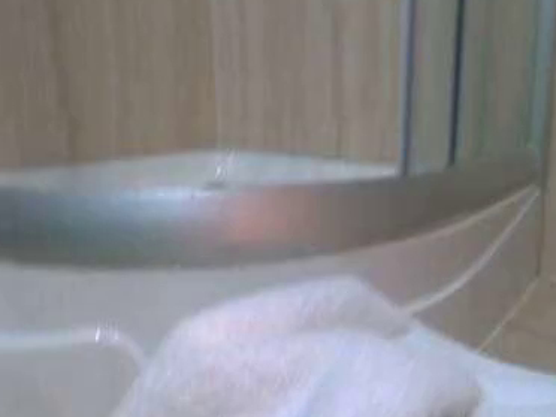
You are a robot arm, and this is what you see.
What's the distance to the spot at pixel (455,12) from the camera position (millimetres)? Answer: Its depth is about 589 mm.
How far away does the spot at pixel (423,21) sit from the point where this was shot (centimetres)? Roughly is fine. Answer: Looks like 58 cm.
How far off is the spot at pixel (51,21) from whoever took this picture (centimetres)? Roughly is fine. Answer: The spot at pixel (51,21) sits about 109 cm away.
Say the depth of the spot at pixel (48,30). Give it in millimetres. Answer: 1089 mm, roughly.
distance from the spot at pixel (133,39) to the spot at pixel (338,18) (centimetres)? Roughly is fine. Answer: 49 cm or so.
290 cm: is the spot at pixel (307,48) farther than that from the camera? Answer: no
